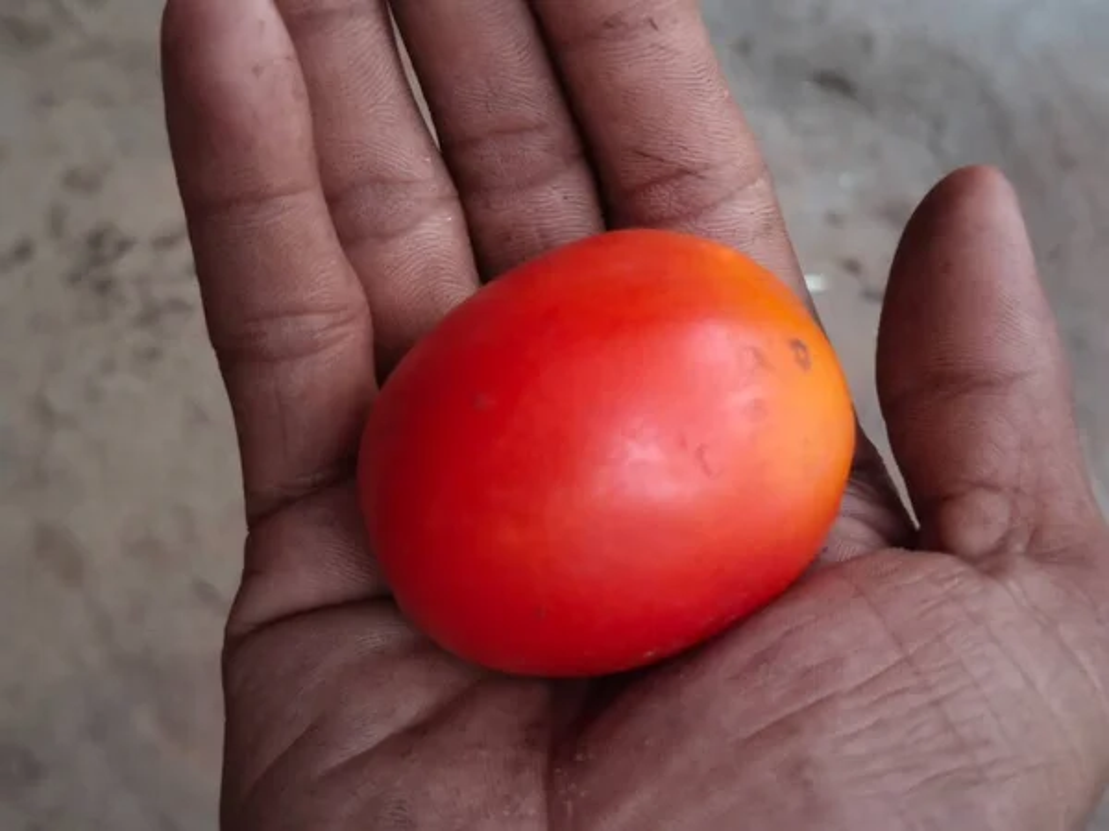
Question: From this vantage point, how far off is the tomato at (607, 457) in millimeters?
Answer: 218

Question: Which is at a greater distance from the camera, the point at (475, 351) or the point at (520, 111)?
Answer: point at (520, 111)

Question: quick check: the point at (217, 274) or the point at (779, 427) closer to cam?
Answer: point at (779, 427)

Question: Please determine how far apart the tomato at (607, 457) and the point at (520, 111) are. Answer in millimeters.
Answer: 91

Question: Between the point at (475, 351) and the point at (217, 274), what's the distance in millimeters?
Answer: 54

